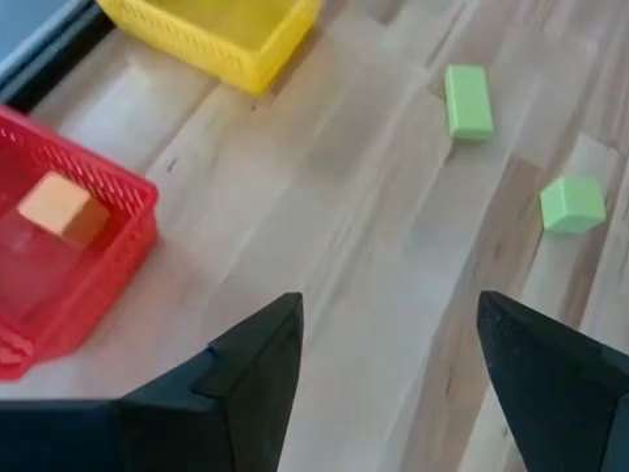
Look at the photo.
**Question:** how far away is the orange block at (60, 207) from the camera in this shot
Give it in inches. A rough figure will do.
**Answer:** About 10 in.

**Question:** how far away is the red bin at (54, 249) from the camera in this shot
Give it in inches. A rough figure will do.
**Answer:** About 11 in.

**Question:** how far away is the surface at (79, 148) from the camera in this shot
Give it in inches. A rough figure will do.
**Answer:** About 10 in.

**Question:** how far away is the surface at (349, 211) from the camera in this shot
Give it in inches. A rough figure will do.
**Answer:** About 12 in.

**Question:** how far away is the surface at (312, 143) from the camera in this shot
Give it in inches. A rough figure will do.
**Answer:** About 12 in.

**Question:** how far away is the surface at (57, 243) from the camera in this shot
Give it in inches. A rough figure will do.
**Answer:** About 11 in.

